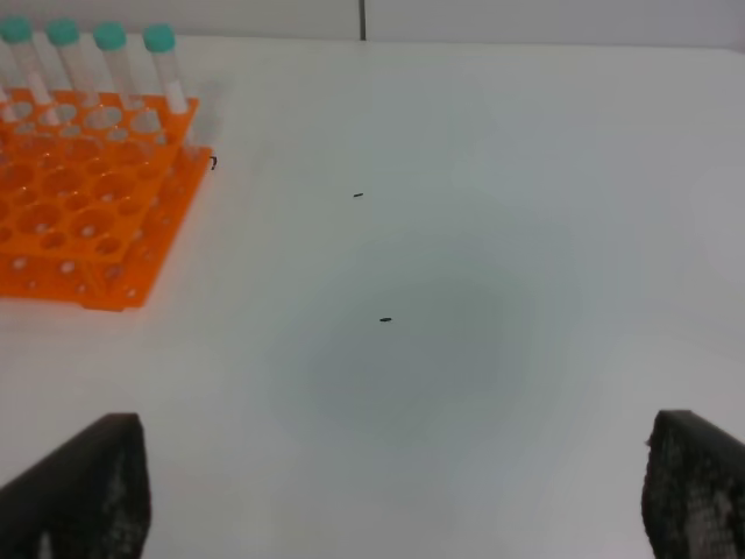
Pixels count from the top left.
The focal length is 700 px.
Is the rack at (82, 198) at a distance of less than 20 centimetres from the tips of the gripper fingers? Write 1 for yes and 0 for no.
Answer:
0
